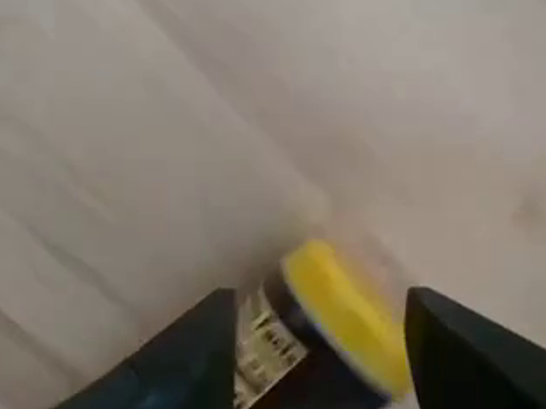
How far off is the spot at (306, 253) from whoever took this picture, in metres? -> 0.148 metres
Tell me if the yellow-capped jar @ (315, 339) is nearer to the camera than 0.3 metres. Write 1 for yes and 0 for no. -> 1
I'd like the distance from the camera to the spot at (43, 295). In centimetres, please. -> 17.8 centimetres
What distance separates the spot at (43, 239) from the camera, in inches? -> 6.9 inches
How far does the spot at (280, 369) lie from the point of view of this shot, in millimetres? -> 140 millimetres
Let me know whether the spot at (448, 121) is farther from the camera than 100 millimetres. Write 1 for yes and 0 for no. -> 1
